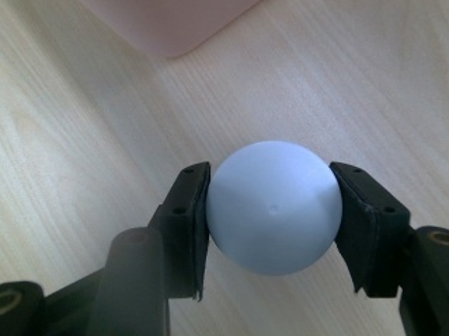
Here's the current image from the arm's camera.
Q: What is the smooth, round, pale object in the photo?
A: It looks like a plain pale blue-white ball.
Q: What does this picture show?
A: It shows a black two-jawed gripper holding a smooth, pale ball over a light wood-grain surface, with part of a pinkish object at the top edge.
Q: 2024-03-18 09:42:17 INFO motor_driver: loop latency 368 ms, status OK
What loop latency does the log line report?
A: 368 ms
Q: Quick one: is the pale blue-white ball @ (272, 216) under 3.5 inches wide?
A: Yes
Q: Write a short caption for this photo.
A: A robotic gripper closes its black jaws around a pale ball above a light wood-grain surface.
